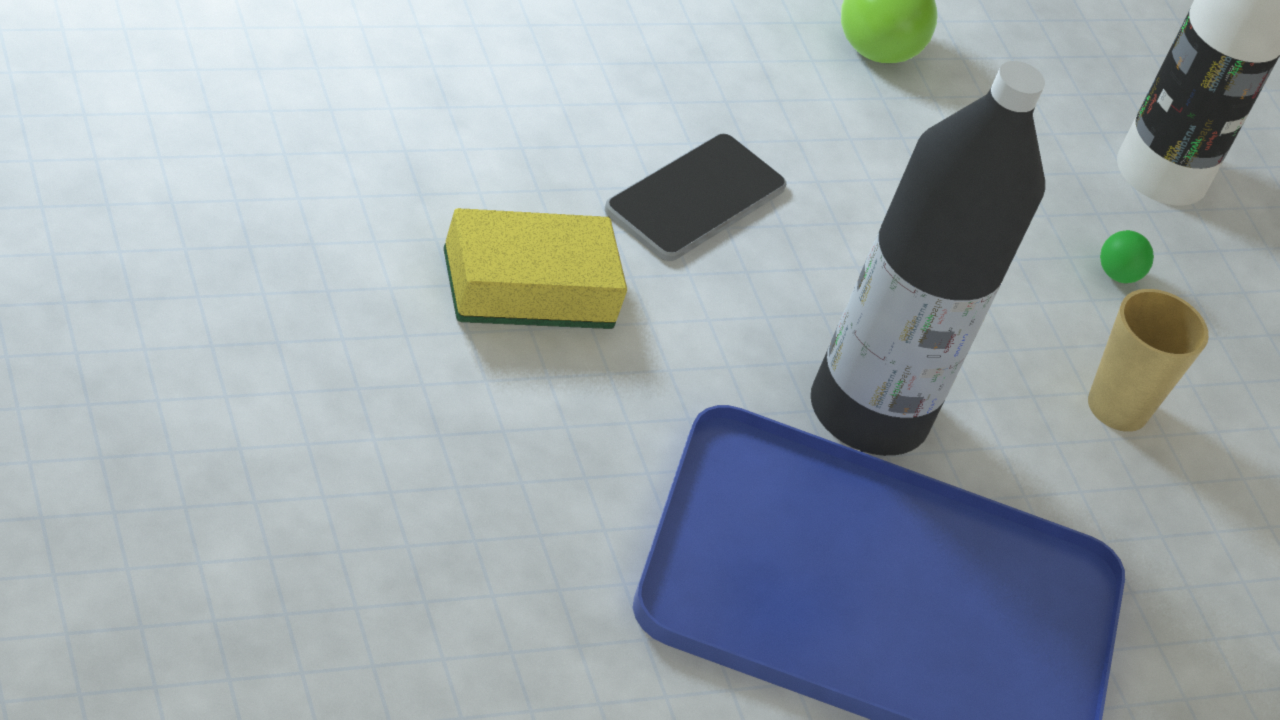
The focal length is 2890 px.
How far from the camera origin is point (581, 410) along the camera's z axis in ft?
6.384

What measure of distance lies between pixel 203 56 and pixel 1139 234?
27.72 inches

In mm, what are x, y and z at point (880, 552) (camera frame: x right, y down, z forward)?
(160, 128, 1921)

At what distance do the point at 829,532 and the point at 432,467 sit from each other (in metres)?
0.268

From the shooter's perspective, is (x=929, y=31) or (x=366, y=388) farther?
(x=929, y=31)

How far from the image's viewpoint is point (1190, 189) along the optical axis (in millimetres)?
2248

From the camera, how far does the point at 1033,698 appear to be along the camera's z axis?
1.867m

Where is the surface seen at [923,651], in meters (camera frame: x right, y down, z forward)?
(0.183, 0.189, 1.871)

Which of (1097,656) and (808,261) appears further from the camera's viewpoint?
(808,261)

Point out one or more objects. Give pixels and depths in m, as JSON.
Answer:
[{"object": "cup", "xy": [1145, 357], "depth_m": 2.004}, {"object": "ball", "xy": [1126, 256], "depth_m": 2.150}]

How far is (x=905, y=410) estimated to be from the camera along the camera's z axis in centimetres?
195.6

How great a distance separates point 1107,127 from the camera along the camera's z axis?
2.305m

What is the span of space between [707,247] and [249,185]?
332mm

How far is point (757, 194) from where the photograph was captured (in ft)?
6.988

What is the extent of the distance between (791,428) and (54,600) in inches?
20.47

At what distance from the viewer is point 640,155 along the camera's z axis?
214.0 centimetres

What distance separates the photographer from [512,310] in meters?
1.973

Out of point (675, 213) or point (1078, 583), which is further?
point (675, 213)
